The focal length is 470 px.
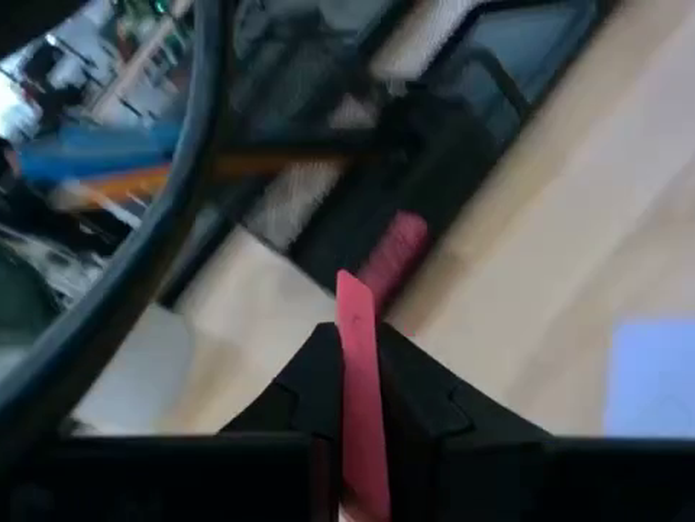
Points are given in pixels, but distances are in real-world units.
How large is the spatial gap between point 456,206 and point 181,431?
0.701ft

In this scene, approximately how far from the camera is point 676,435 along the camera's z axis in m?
0.13

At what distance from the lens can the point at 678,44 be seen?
0.20 meters

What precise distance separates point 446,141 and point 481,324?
10.9 cm

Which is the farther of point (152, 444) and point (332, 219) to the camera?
point (332, 219)

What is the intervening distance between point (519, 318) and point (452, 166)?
0.09 m

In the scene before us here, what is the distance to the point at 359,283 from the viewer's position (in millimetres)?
103

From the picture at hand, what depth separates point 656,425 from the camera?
131 millimetres

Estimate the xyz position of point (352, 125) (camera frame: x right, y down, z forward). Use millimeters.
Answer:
(2, -72, 249)

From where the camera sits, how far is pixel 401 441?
70 millimetres

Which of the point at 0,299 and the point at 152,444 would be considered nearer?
the point at 152,444

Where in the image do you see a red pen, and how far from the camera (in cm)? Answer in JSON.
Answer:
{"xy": [358, 384], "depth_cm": 8.1}

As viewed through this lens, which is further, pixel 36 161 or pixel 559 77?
pixel 559 77

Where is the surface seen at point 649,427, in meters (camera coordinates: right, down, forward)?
(0.082, 0.045, 0.132)

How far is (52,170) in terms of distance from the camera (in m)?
0.19

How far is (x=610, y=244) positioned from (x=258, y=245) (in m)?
0.24

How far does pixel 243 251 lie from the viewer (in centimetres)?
35.9

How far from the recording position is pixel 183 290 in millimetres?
384
